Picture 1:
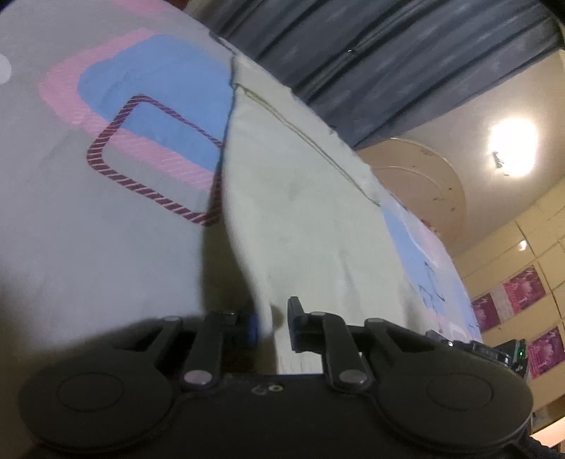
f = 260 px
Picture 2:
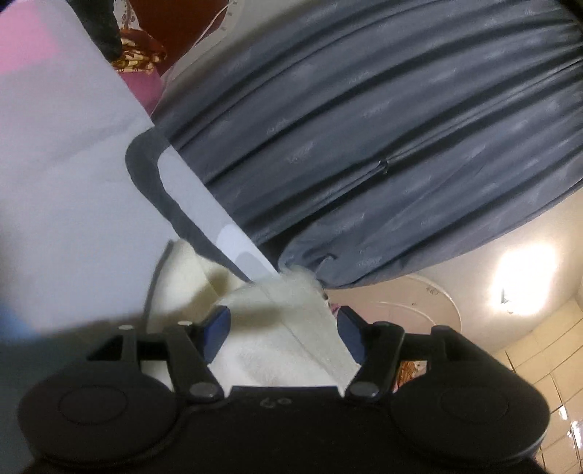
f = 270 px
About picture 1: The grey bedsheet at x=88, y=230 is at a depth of 11.0 centimeters.
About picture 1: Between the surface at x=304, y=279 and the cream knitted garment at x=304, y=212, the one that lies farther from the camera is the cream knitted garment at x=304, y=212.
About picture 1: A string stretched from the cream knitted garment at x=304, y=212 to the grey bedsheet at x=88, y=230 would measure 20.6 centimeters.
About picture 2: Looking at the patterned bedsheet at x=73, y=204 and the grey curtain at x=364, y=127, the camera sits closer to the patterned bedsheet.
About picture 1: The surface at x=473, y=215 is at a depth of 211.3 centimeters.
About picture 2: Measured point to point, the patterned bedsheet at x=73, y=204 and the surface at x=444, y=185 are 133.2 centimeters apart.
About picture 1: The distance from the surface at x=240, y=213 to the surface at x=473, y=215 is 280.4 centimeters.
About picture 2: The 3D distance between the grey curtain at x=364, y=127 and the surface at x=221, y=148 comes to 58.6 centimeters.
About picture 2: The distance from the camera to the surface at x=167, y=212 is 17.8 centimeters.
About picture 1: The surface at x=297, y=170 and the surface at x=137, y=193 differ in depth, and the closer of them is the surface at x=137, y=193.
